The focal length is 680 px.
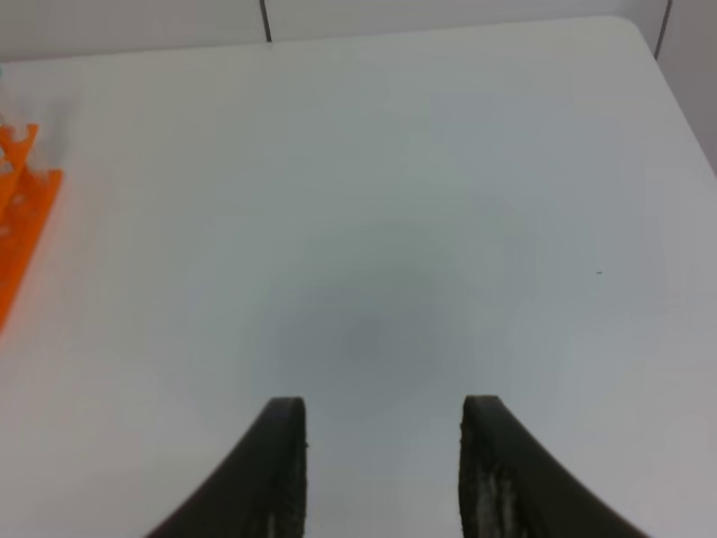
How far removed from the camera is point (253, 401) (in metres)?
0.424

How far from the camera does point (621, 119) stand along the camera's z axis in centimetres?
58.2

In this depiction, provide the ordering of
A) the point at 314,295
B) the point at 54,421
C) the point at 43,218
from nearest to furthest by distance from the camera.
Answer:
the point at 54,421, the point at 314,295, the point at 43,218

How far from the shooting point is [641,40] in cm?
65.5

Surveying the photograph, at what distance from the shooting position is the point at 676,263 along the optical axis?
0.478m

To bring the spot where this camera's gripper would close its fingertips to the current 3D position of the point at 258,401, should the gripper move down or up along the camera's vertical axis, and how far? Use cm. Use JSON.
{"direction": "down", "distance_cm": 5.2}

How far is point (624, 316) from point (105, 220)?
38.6 cm

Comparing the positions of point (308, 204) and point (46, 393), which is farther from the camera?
point (308, 204)

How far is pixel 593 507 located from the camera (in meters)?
0.085

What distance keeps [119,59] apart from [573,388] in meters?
0.529

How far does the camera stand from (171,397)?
0.429 m

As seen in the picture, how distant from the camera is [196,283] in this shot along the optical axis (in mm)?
488

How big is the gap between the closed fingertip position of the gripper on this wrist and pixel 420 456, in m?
0.287

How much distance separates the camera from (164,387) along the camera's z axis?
434 millimetres

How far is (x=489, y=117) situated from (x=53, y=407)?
407 millimetres

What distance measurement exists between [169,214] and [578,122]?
1.137ft

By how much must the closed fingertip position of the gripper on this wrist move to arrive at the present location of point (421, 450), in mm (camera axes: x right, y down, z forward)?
(33, 75, 277)

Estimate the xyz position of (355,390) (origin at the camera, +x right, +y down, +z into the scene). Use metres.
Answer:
(-0.003, 0.075, 0.425)

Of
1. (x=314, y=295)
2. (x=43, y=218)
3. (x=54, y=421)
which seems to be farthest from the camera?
(x=43, y=218)

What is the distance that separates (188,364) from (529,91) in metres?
0.383

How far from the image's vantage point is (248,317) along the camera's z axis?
0.466 m

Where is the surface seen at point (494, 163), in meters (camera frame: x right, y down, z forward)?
(0.108, -0.087, 0.555)

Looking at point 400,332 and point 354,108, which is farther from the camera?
point 354,108

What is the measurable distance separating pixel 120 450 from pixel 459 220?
1.430ft

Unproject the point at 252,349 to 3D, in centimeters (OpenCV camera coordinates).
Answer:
(-7.1, 5.2, 44.9)

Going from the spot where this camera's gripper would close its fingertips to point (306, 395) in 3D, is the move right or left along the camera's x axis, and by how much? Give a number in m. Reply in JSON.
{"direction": "left", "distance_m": 0.036}

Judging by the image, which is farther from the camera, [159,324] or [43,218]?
[43,218]
